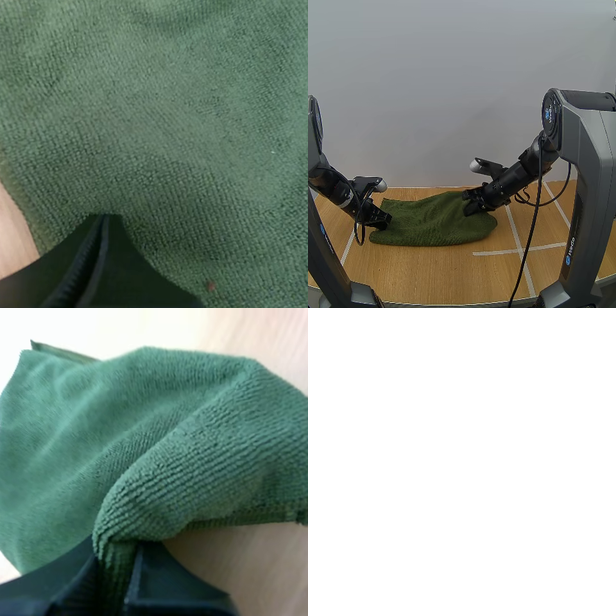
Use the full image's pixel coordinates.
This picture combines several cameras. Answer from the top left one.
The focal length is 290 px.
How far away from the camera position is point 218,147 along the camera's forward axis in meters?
0.134

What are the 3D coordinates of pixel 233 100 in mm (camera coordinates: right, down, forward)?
(39, -26, 143)

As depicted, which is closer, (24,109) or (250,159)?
(24,109)

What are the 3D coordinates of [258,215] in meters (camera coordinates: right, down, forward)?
(0.046, 0.027, 0.129)

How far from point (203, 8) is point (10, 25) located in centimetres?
9.3

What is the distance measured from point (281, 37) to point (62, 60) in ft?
0.367

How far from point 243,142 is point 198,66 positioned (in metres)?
0.043

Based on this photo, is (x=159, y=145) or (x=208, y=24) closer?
(x=159, y=145)

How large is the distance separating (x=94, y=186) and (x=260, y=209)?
0.074 meters

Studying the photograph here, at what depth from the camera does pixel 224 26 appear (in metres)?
0.149

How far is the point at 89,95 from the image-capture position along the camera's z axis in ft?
0.409

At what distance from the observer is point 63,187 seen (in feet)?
0.374

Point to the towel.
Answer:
(189, 127)

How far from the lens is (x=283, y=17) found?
154 millimetres

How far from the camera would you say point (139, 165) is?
0.395 feet

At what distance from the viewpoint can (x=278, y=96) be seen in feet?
0.483

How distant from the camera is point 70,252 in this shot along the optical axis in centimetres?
8.0
